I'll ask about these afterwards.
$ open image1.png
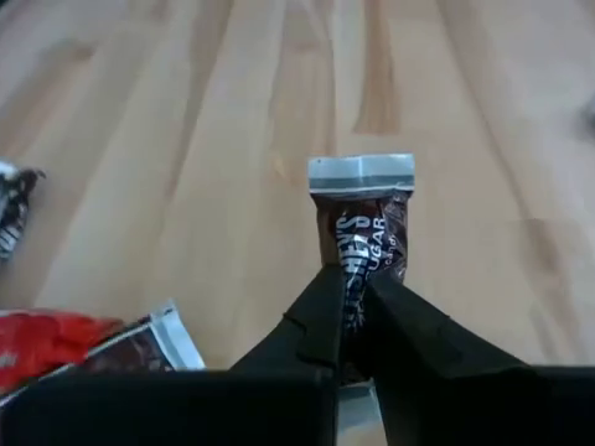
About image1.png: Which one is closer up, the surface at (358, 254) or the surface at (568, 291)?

surface at (358, 254)

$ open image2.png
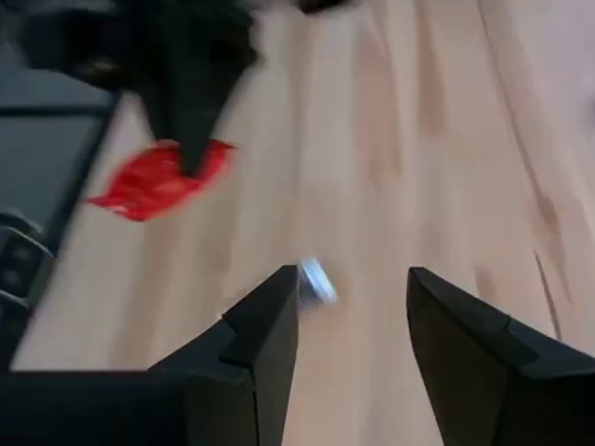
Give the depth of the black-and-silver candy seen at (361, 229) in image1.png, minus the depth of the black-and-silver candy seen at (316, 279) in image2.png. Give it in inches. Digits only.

-6.7

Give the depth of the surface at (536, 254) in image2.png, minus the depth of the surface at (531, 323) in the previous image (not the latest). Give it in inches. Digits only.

4.0

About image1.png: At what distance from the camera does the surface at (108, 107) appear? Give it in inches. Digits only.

10.4

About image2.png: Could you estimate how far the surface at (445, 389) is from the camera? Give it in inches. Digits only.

3.2

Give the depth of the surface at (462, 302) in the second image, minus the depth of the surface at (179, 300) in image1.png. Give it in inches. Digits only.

-3.9

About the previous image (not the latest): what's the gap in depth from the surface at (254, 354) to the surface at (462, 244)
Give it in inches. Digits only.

5.2

